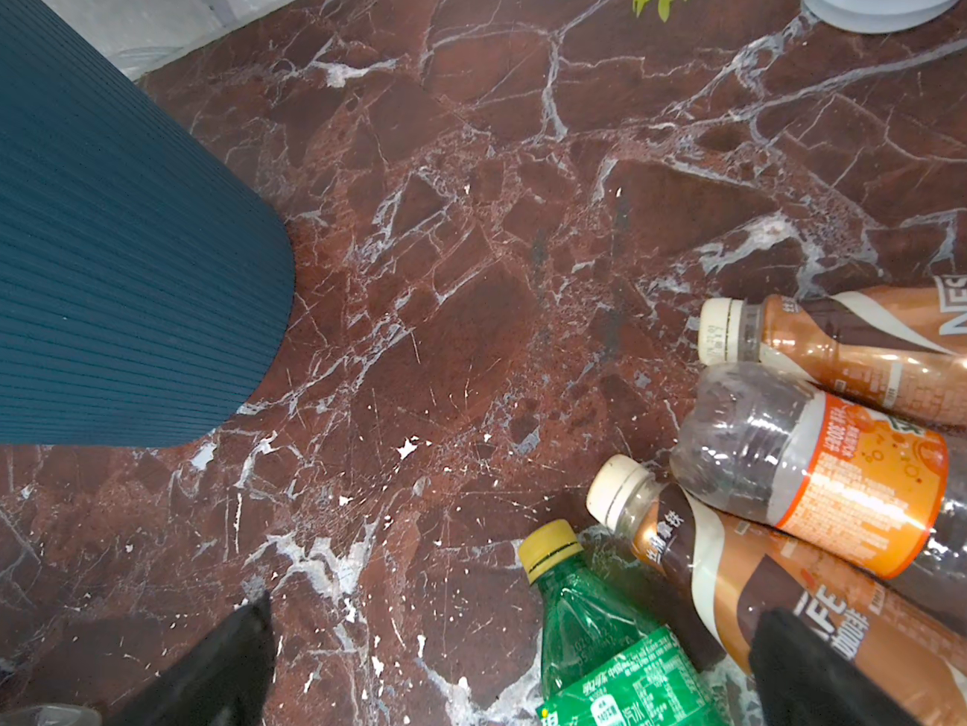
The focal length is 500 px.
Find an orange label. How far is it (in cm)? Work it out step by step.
Position in the image: (863, 510)
Edge pixels: (843, 557), (895, 419)
Size in the image = √((895 − 843)² + (557 − 419)²) = 147 px
True size ≈ 5.3 cm
Depth = focal length × true size ÷ size in the image = 500 × 5.3 ÷ 147 = 18.0 cm
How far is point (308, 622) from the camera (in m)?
0.296
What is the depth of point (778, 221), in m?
0.276
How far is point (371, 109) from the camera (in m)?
0.388
